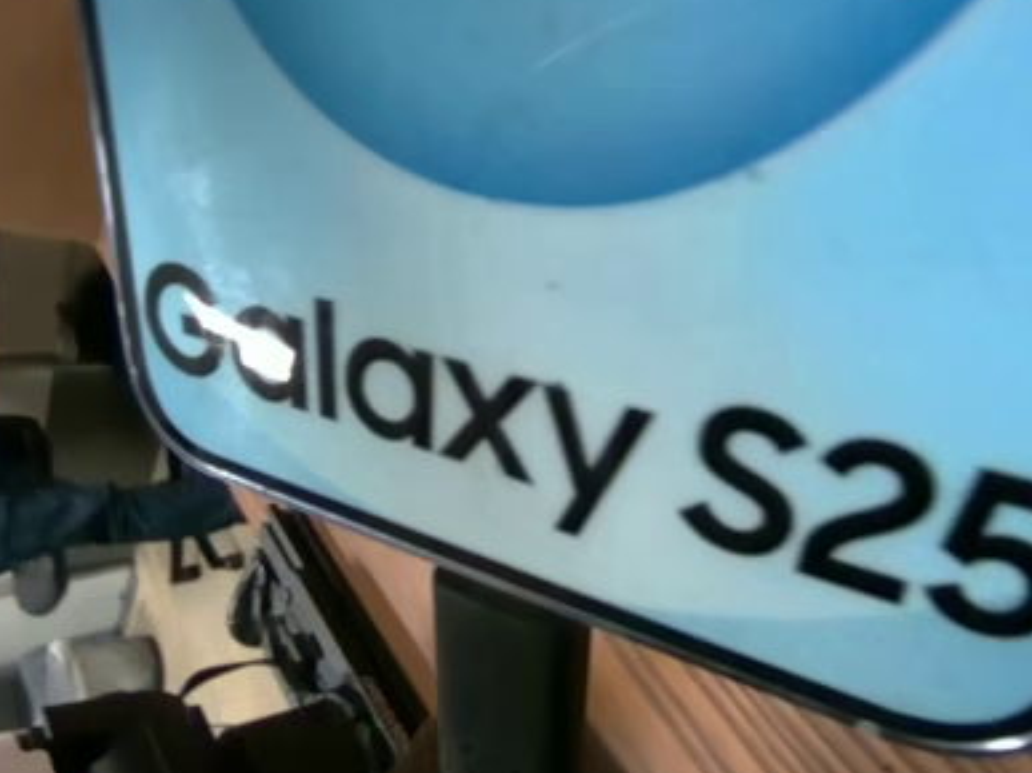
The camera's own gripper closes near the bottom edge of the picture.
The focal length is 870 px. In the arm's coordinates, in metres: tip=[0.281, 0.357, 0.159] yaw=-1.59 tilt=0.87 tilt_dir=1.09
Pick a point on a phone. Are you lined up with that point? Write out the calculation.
Phone: pixel (726, 289)
Going straight down, the gripper lands at: (1021, 544)
Error right in the image ≈ 0.042 m (measured in the arm's xy plane; from this camera angle, the point appears left of the landing spot)
Error up in the image ≈ 0.046 m
Image right, in the arm's axes = (cos(yaw), sin(yaw)) = (cos(-1.59), sin(-1.59)) = (-0.019, -1.000)
Image up, in the arm's axes = (-sin(yaw), cos(yaw)) = (1.000, -0.019)
Move = error right × image right + error up × image up = 0.042 × (-0.019, -1.000) + 0.046 × (1.000, -0.019) = (0.045, -0.043) m
Goal = tip + move = (0.281, 0.357) + (0.045, -0.043) = (0.326, 0.314) m
Length of the move = √(0.045² + (-0.043)²) = 0.062 m
Lined up (within 0.02 m)? 0.062 ≥ 0.02, so no
